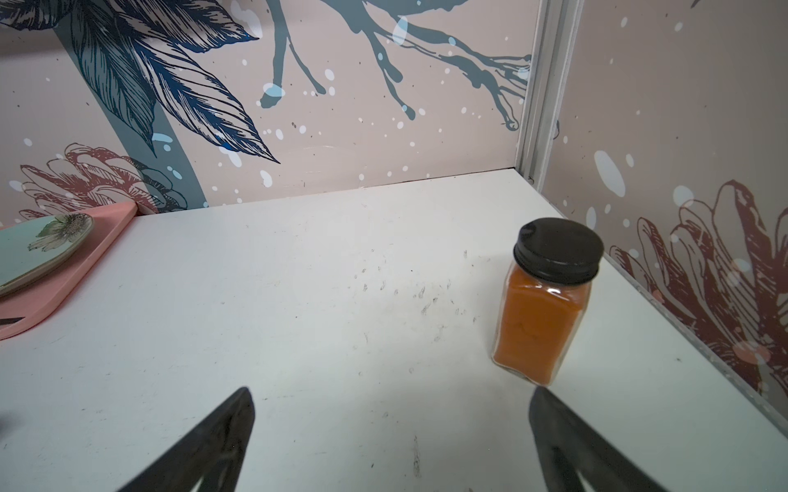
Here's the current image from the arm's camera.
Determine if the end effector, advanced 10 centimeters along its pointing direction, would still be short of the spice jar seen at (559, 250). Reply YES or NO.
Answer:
NO
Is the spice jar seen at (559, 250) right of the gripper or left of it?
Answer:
right
